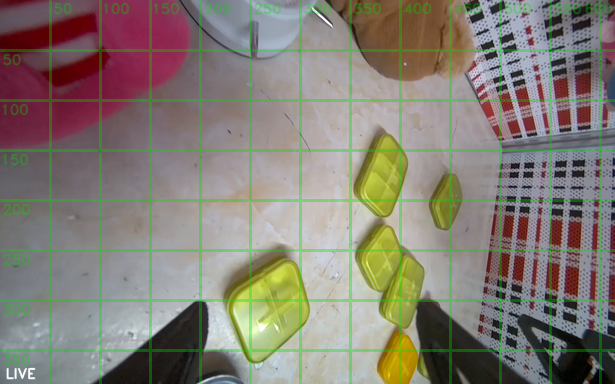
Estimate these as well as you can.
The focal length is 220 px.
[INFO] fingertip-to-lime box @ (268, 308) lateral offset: left 1.4 in
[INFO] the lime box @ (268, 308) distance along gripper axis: 2.6 in
